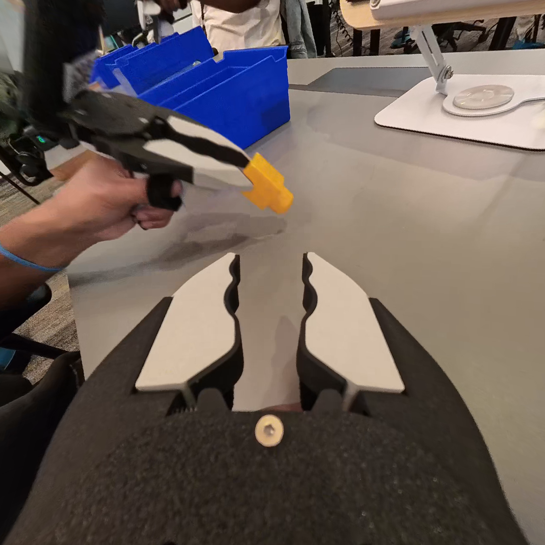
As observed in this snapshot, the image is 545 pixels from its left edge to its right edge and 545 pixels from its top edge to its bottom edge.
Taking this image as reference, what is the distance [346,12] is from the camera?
281mm

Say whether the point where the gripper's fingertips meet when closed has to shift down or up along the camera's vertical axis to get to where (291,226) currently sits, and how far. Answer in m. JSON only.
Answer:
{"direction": "up", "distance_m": 0.045}

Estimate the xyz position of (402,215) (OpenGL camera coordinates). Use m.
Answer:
(0.133, 0.059, -0.235)

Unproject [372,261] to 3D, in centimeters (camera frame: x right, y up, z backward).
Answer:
(9.3, 1.1, -21.3)

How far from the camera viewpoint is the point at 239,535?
0.04 metres

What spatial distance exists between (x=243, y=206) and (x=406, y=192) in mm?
199

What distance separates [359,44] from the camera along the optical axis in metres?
2.28

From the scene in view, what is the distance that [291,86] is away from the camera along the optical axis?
557 millimetres

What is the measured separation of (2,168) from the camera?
125.31 inches

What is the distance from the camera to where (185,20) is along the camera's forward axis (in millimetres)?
3200

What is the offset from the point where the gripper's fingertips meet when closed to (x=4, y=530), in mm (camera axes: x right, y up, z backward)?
(-206, -209, -33)

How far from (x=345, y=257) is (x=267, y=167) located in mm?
118

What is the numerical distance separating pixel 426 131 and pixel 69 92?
1.263ft

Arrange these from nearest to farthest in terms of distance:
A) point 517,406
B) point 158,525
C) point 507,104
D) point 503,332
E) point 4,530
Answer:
point 158,525
point 517,406
point 503,332
point 4,530
point 507,104

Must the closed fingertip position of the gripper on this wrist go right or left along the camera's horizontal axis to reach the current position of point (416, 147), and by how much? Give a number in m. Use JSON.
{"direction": "right", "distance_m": 0.186}

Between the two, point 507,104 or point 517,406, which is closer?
point 517,406

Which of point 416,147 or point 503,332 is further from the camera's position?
point 416,147

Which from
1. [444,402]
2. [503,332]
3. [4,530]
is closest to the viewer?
[444,402]

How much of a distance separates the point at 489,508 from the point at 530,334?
0.17 meters

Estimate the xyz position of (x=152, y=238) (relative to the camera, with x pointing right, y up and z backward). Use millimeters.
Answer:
(-173, 50, -329)

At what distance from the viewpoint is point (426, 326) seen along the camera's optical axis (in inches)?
6.65

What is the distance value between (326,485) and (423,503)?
0.02 metres

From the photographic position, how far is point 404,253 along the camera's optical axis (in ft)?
0.69

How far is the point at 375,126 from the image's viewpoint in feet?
1.15

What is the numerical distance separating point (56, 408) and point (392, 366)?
0.34m

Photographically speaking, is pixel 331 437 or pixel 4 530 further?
pixel 4 530

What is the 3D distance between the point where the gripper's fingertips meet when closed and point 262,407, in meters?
0.11
